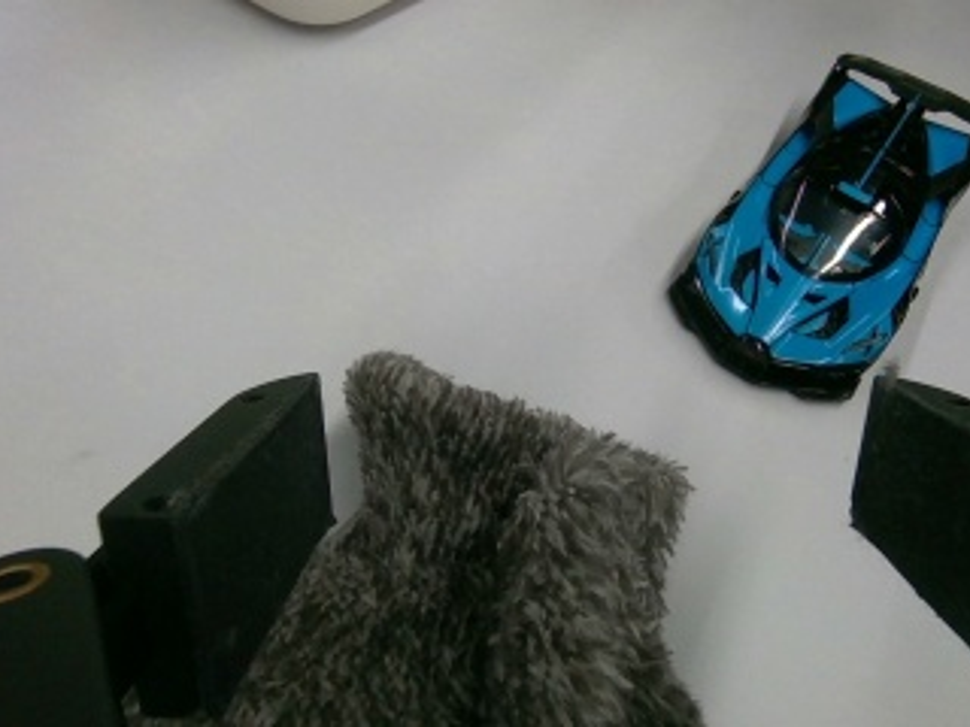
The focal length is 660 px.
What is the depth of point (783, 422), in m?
0.205
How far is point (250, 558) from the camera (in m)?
0.075
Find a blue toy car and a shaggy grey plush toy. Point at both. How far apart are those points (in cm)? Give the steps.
Blue toy car: pixel (795, 289), depth ≈ 20.7 cm
Shaggy grey plush toy: pixel (474, 616), depth ≈ 12.0 cm
Gap in the image plane ≈ 11.6 cm
Depth gap = 20.7 - 12.0 = 8.7 cm
Total distance = √(gap in the image plane² + depth gap²) = √(11.6² + 8.7²) = 14.5 cm
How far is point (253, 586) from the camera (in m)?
0.076
